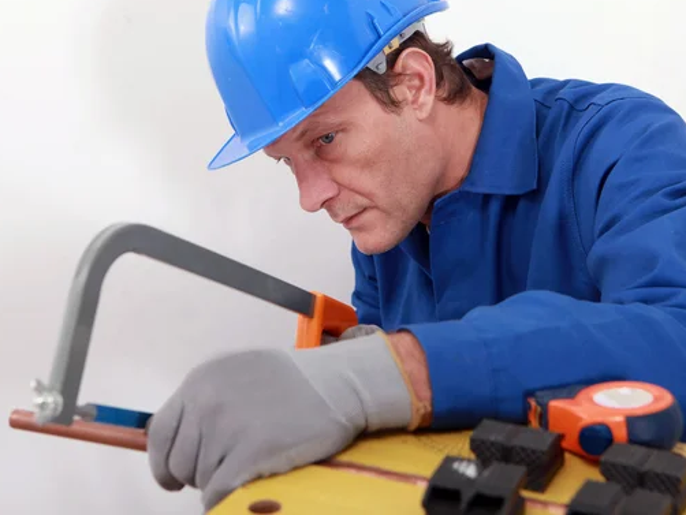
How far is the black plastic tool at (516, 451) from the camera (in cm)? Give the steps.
Opposite edges: (469, 440), (563, 464)
True size across the view: about 6.8 cm
Size in pixels = sqrt((563 - 469)^2 + (464 - 440)^2) = 97 px
Focal length: about 970 px
Distance = focal length * true size / size in pixels = 970 * 6.8 / 97 = 68.0 cm
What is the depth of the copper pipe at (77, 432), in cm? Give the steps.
Opposite edges: (8, 418), (146, 441)
True size across the view: about 10.6 cm
Size in pixels = sqrt((146 - 8)^2 + (441 - 418)^2) = 140 px
Distance = focal length * true size / size in pixels = 970 * 10.6 / 140 = 73.4 cm
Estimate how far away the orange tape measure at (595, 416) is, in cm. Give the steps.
Opposite edges: (530, 425), (679, 405)
True size across the view: about 11.3 cm
Size in pixels = sqrt((679 - 530)^2 + (425 - 405)^2) = 150 px
Distance = focal length * true size / size in pixels = 970 * 11.3 / 150 = 73.1 cm
